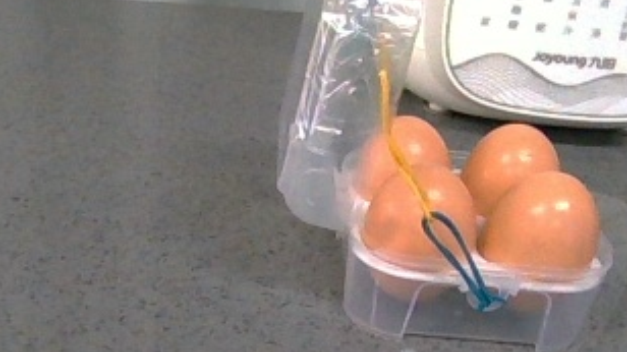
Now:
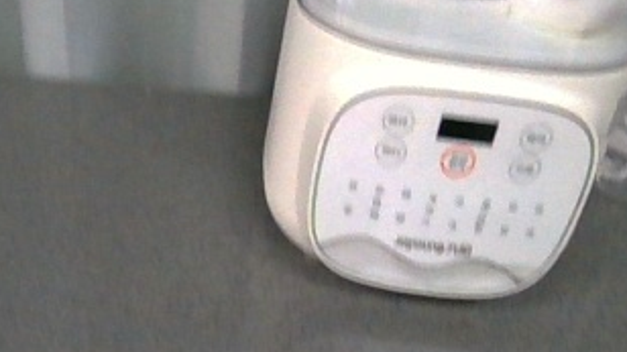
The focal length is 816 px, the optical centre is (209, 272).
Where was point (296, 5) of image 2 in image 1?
out of view
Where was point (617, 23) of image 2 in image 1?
out of view
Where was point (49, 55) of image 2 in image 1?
out of view
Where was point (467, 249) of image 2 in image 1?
[610, 61]
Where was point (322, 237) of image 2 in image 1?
[456, 58]
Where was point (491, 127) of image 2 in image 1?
out of view
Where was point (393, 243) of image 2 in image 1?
[532, 58]
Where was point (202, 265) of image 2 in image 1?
hidden
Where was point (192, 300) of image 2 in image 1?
hidden
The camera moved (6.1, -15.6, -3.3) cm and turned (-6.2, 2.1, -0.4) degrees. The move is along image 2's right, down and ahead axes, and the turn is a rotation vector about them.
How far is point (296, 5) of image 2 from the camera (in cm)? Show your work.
Match in image 1: out of view, so can't triangulate
Depth by eye ≈ 48.5 cm
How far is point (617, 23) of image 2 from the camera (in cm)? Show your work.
Match in image 1: out of view, so can't triangulate
Depth by eye ≈ 46.1 cm
